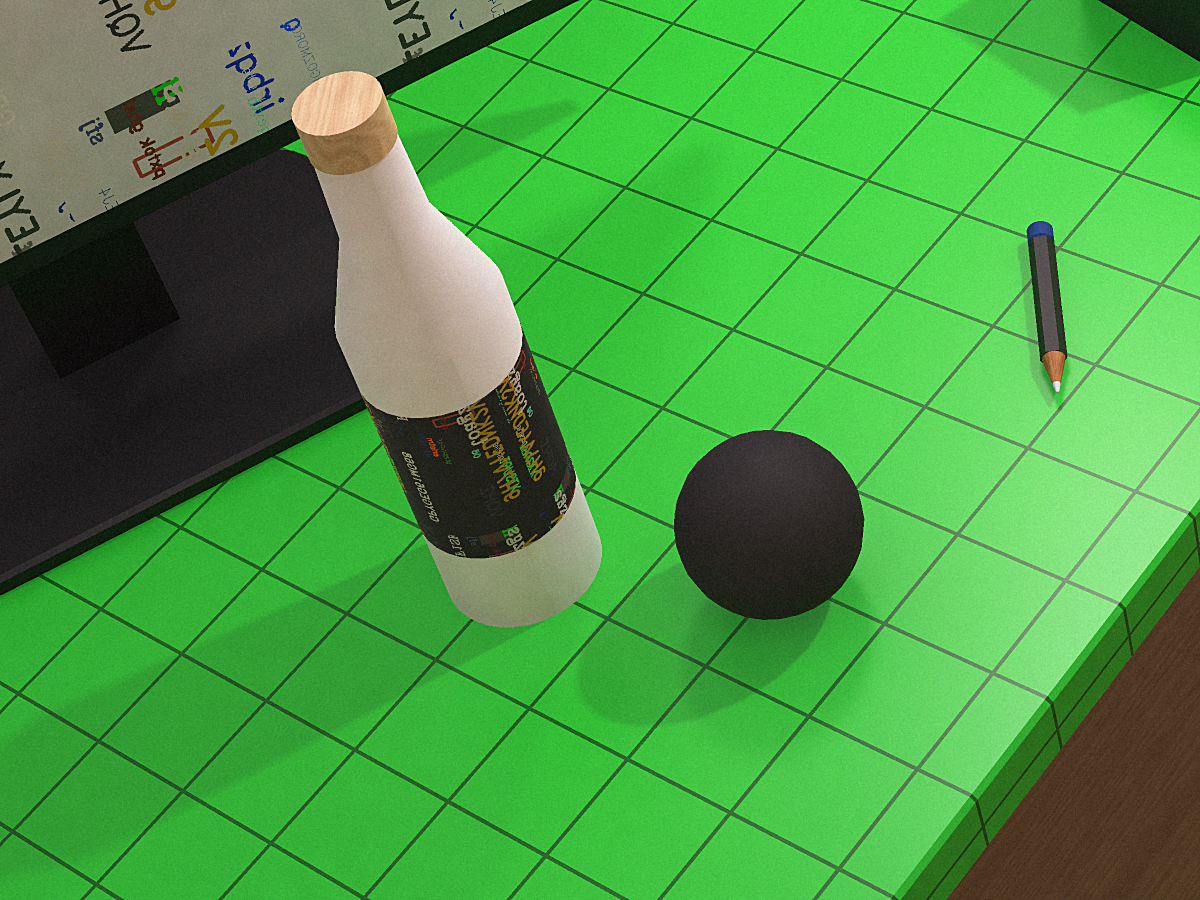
the bottle at (446, 372) observed depth - 98.7 centimeters.
3D dist the bottle at (446, 372) to pixel (280, 277) - 25.9 centimeters.
point-to-point distance the ball at (769, 524)–the pencil at (1047, 300) - 17.4 centimeters.
range to the pencil at (1047, 300) - 111.5 centimeters.
closer to camera (pixel (291, 320) vs the ball at (769, 524)) - The ball at (769, 524).
distance camera to pixel (274, 50) - 115.1 centimeters.
straight-line distance pixel (809, 539) to pixel (274, 50) - 30.6 centimeters.
depth at pixel (1125, 628) - 103.0 centimeters.
